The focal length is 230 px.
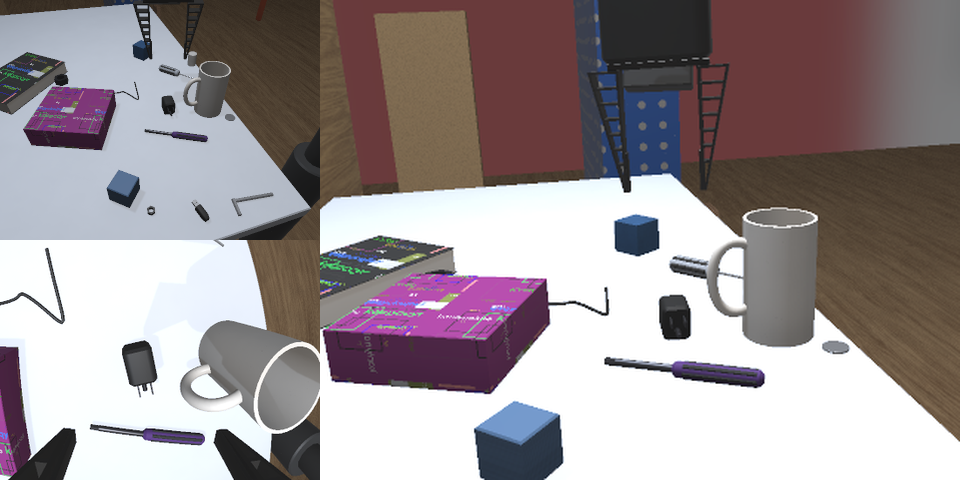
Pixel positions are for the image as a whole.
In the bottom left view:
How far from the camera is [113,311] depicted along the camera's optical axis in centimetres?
21.7

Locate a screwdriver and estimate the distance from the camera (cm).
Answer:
[156,435], 24.6 cm

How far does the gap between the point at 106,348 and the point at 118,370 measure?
26mm

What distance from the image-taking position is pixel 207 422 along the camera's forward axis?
0.269m

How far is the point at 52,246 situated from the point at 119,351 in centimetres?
12.9

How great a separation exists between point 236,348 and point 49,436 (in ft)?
0.757

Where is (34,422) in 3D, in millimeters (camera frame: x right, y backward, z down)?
(-149, -233, 75)

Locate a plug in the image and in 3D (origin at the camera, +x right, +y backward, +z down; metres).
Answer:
(140, 365), at (-0.018, -0.200, 0.005)

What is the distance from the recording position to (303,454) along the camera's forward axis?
0.295 metres

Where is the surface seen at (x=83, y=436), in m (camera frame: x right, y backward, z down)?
(-0.090, -0.248, 0.091)

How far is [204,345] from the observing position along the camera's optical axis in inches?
8.93

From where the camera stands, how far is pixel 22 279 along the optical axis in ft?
0.625

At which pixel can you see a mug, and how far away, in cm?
(247,368), 14.6 cm

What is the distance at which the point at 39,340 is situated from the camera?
21.1 cm

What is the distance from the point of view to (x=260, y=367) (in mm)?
134

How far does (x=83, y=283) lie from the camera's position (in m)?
0.204
